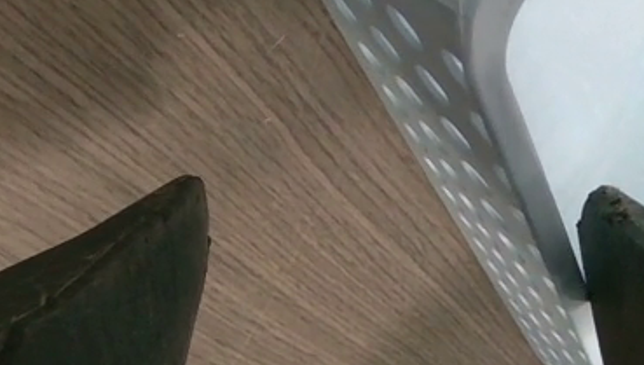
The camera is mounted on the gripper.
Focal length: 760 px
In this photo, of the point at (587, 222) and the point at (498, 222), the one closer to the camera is the point at (587, 222).
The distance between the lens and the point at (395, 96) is 0.170 meters.
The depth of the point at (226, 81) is 0.173 meters.
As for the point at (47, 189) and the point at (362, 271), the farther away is the point at (362, 271).
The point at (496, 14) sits 0.089 meters from the camera.
